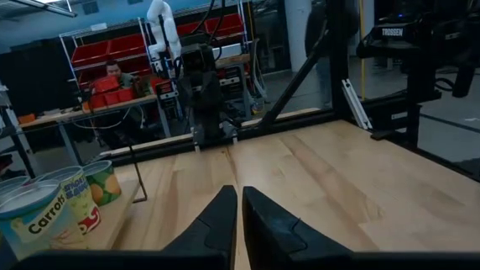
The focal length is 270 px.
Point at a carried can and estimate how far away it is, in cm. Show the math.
Position in the image: (69, 176)
Endpoints: (57, 171), (100, 222)
Apparent span = sqrt((100 - 57)**2 + (222 - 171)**2) = 67 px
Physical span ~ 9.5 cm
Distance = focal length * physical span / apparent span = 270 * 9.5 / 67 = 38.3 cm
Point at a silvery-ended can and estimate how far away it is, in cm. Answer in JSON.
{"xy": [31, 213], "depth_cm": 26.8}
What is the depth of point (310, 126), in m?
0.766
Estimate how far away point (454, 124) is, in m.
2.501
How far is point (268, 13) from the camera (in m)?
4.731
